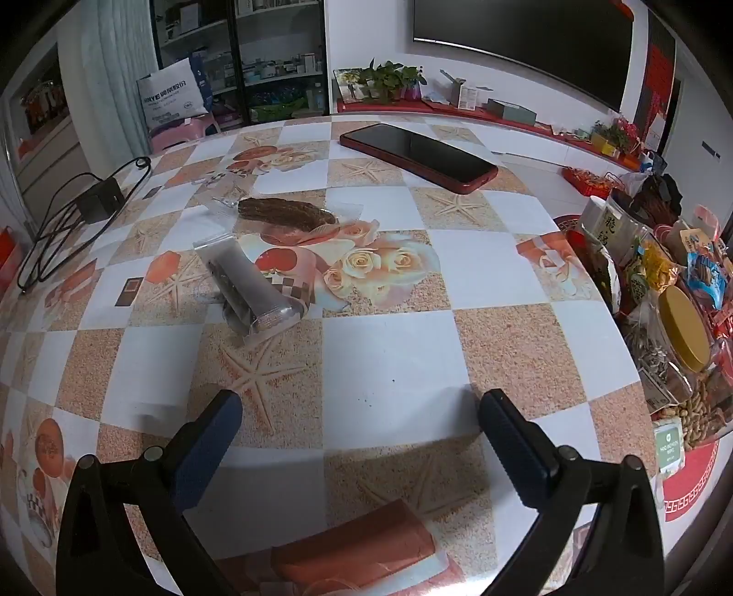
Give me the depth of pixel column 149, row 173. In centimetres, please. Number only.
=> 30.0
How distant is pixel column 418, row 96 from pixel column 117, row 292? In centimetres, please. Number only.
=> 187.2
What's the distance to pixel column 350, row 491 from the camera position? In centimetres, please. Number only.
=> 9.5
Which is closer to where the photo was taken from, pixel column 306, row 466 or pixel column 418, row 96?
=> pixel column 306, row 466
How far into the scene is pixel column 117, row 292, counting from the camera? In centimetres, please. Number only.
=> 15.9
Report the depth value at pixel column 460, row 330. In centimetres, please. Number only.
=> 14.1
Based on this photo, what's the distance between pixel column 350, row 491 and pixel column 144, row 229? In centimetres, please. Number only.
=> 28.0
